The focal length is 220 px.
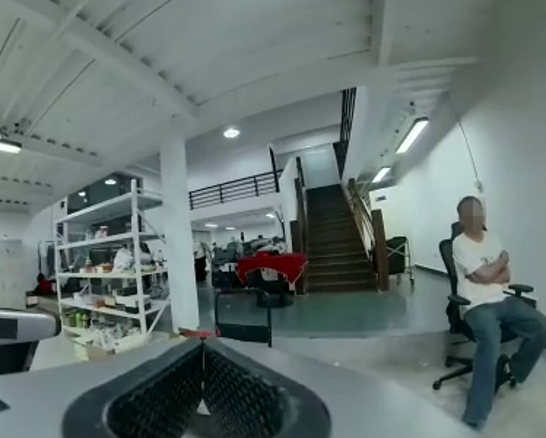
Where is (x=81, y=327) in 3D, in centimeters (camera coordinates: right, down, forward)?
(-261.1, 157.2, 213.4)

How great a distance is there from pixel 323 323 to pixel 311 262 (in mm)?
2192

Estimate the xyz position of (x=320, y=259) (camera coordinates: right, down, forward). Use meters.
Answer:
(0.965, 0.793, 4.536)

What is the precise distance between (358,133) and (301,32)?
2261mm

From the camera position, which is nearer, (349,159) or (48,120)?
(48,120)

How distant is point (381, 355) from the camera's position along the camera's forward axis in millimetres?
1794

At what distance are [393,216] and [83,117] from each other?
6.341 meters

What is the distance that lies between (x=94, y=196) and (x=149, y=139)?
4.556 meters

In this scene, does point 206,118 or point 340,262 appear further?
point 340,262

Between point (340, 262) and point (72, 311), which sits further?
point (340, 262)

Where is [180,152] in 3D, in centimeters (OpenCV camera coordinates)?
(-109.2, -83.3, 248.2)

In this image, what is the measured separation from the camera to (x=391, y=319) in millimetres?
2222

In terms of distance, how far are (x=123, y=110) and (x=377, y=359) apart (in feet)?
11.930

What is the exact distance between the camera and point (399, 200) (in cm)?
541.9

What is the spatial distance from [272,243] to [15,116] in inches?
151.14

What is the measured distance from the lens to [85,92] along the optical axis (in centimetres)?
151.8

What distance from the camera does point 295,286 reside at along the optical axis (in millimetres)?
3847

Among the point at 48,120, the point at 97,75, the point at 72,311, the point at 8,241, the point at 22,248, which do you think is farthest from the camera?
the point at 22,248

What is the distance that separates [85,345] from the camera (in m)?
1.526

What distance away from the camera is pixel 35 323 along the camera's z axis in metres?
0.113

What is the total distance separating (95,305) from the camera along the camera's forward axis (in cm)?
192.4

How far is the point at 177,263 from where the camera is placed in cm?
223.9

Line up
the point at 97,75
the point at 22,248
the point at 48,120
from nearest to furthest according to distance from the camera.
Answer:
the point at 97,75
the point at 48,120
the point at 22,248
